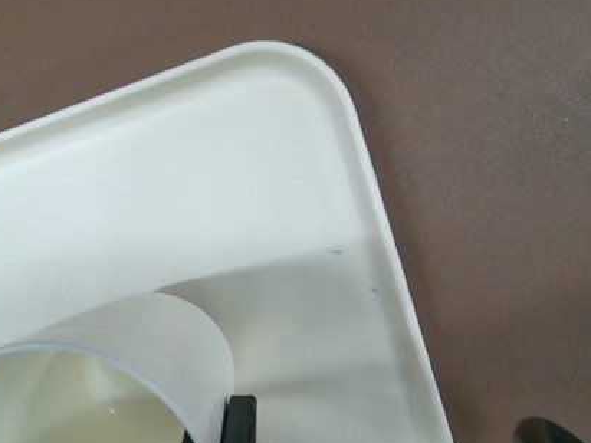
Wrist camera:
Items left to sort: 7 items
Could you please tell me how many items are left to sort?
There are 7 items left to sort.
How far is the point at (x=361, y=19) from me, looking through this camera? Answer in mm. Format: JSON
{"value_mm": 196}
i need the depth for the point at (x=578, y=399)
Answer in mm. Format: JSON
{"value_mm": 190}
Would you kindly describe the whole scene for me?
A white tray with a raised rim rests on a brown surface. A pale, round, cup-like container is at the lower left, over the tray, and dark parts that look like gripper tips show at the bottom edge. A soft shadow falls across part of the tray.
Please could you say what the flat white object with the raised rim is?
A white tray
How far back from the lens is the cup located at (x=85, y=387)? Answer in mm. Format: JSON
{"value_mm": 200}
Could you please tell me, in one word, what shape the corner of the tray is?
Rounded
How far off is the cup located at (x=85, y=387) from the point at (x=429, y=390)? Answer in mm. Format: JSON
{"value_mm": 123}
